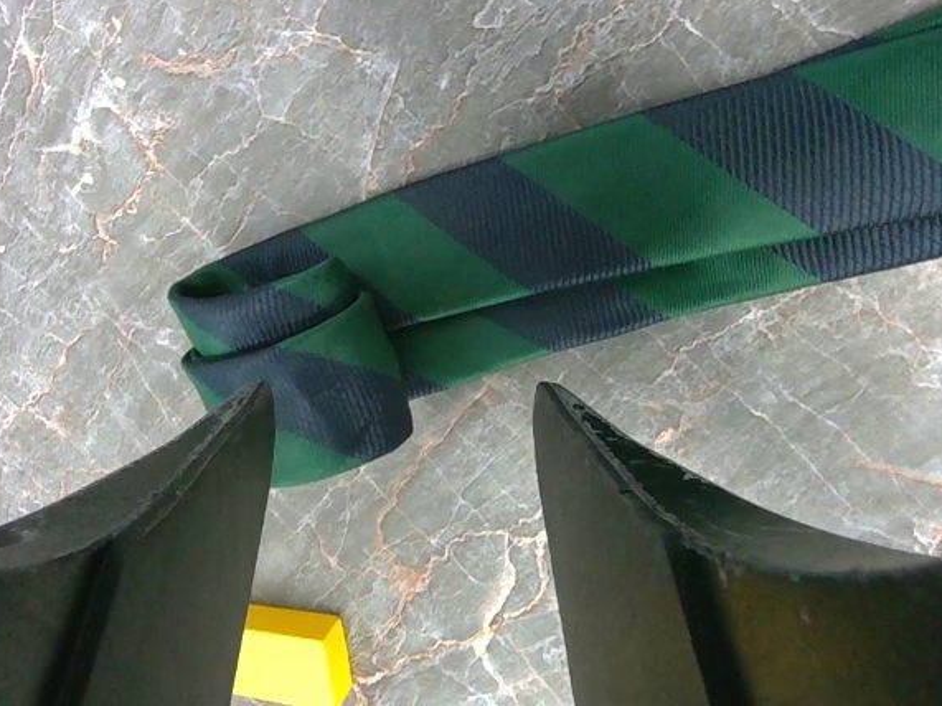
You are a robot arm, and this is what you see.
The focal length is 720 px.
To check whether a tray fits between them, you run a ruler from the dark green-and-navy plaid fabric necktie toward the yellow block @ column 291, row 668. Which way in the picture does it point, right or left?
left
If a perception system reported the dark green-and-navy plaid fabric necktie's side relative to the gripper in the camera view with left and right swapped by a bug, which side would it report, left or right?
left
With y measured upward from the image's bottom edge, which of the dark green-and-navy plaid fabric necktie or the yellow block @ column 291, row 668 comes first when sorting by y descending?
the dark green-and-navy plaid fabric necktie
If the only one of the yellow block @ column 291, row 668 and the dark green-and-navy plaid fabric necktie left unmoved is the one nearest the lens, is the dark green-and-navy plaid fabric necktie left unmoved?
yes
